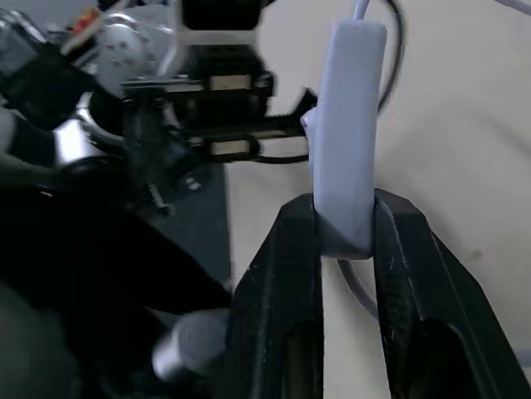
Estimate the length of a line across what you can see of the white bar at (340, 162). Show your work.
True size ≈ 5.7 cm
Opposite edges: (335, 256), (350, 22)
Apparent size = √((350 − 335)² + (256 − 22)²) = 234 px
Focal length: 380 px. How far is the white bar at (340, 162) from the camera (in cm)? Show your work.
Depth = focal length × true size / apparent size = 380 × 5.7 / 234 = 9.3 cm
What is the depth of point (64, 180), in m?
0.327
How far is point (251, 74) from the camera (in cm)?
19.3
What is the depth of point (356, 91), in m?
0.090
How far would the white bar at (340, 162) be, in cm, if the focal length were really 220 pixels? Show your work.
Depth = focal length × true size / apparent size = 220 × 5.7 / 234 = 5.4 cm
